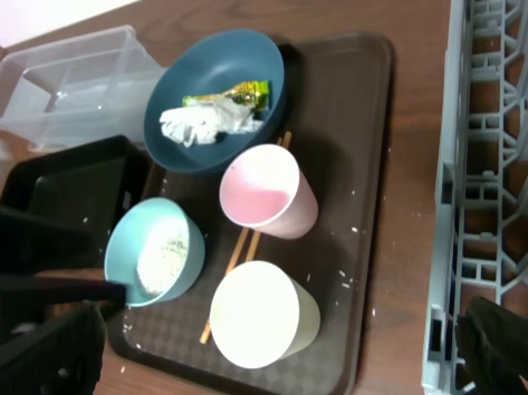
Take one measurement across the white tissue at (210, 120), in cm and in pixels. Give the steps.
Real size ≈ 4.9 cm
Endpoints: (206, 102), (215, 141)
Apparent size = √((215 - 206)² + (141 - 102)²) = 40 px
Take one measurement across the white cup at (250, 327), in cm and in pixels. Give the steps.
Real size ≈ 7.7 cm
Endpoints: (223, 354), (295, 283)
Apparent size = √((295 - 223)² + (354 - 283)²) = 101 px
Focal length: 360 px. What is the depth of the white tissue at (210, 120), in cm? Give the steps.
Depth = focal length × real size / apparent size = 360 × 4.9 / 40 = 44.1 cm
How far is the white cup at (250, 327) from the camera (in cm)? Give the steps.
Depth = focal length × real size / apparent size = 360 × 7.7 / 101 = 27.4 cm
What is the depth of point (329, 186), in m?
0.379
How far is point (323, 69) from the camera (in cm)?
44.0
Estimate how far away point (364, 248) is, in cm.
33.9
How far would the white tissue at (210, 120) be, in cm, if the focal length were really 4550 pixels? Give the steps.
Depth = focal length × real size / apparent size = 4550 × 4.9 / 40 = 557.4 cm
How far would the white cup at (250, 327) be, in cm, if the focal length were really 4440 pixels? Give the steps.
Depth = focal length × real size / apparent size = 4440 × 7.7 / 101 = 338.5 cm
